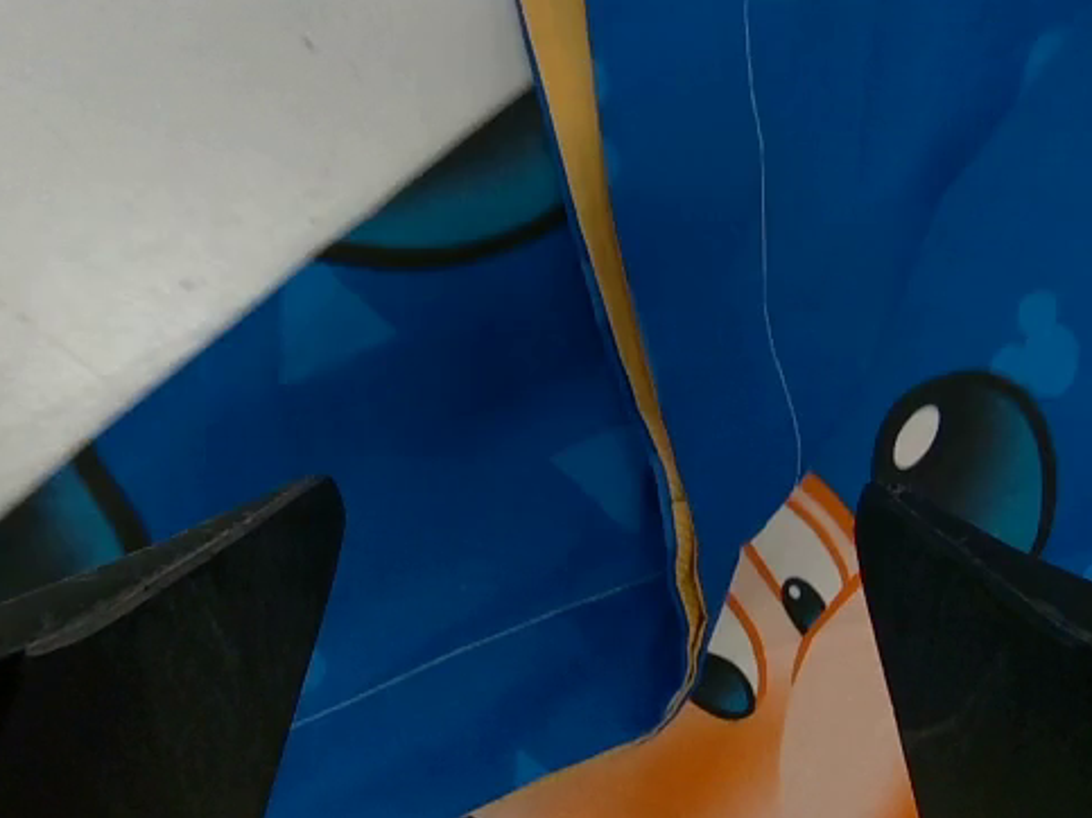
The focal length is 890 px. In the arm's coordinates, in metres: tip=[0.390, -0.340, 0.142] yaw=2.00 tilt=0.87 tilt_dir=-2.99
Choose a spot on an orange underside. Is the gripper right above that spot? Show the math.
Orange underside: at (636, 362)
Spot straight below the gripper: (496, 437)
Error right in the image ≈ 0.038 m
Error up in the image ≈ 0.021 m
Image right, in the arm's axes = (cos(yaw), sin(yaw)) = (cos(2.00), sin(2.00)) = (-0.416, 0.909)
Image up, in the arm's axes = (-sin(yaw), cos(yaw)) = (-0.909, -0.416)
Move = error right × image right + error up × image up = 0.038 × (-0.416, 0.909) + 0.021 × (-0.909, -0.416) = (-0.035, 0.026) m
Target = tip + move = (0.390, -0.340) + (-0.035, 0.026) = (0.355, -0.314) m
Distance to move = √((-0.035)² + 0.026²) = 0.044 m
Lined up (within 0.02 m)? 0.044 ≥ 0.02, so no
